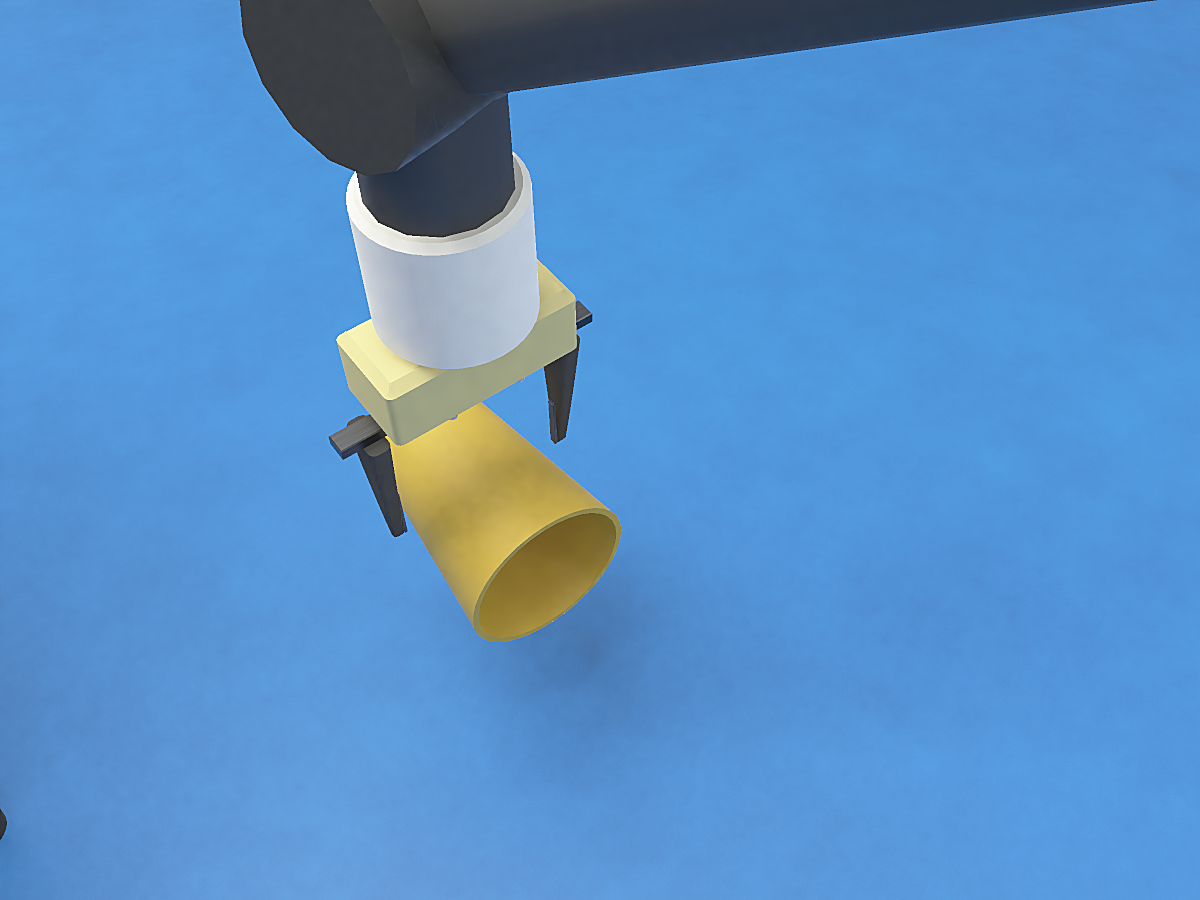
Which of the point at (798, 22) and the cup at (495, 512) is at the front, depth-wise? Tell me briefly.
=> Going with the point at (798, 22).
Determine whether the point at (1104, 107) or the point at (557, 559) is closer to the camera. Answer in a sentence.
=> The point at (557, 559) is the nearer one.
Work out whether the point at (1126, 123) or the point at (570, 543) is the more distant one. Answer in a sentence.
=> The point at (1126, 123) is farther.
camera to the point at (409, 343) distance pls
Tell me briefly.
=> 481 mm from the camera.
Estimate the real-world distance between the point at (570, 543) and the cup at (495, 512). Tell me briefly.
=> Roughly 73 mm in a straight line.
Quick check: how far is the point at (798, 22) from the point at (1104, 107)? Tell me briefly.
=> 886 mm
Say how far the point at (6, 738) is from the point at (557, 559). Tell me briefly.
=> ~318 mm
